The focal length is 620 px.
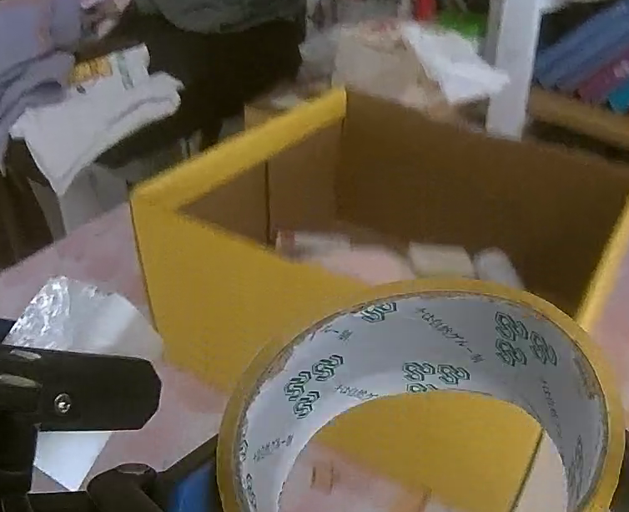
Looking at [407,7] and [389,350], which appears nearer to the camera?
[389,350]

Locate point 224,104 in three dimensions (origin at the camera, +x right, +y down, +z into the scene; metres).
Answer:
(-0.122, -0.198, 0.801)

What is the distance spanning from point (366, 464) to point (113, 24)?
0.811 m

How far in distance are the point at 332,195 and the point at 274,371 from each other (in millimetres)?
391

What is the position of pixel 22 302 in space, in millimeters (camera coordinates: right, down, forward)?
(-227, 33, 443)

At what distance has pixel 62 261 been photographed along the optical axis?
489mm

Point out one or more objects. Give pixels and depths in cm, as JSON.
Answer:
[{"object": "tape roll", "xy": [422, 443], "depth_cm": 28.5}]

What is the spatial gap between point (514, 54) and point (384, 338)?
0.610 meters

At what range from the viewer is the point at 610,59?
666 mm

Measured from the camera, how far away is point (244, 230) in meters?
0.424

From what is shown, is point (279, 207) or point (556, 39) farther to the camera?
point (556, 39)

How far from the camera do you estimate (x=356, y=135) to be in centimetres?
48.4

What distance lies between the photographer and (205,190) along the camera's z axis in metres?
0.375

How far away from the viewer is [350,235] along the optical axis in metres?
0.514

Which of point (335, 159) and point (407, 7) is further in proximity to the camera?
point (407, 7)

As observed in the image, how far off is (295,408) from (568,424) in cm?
6.1

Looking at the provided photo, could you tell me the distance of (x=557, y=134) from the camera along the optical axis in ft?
2.413

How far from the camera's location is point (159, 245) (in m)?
0.334
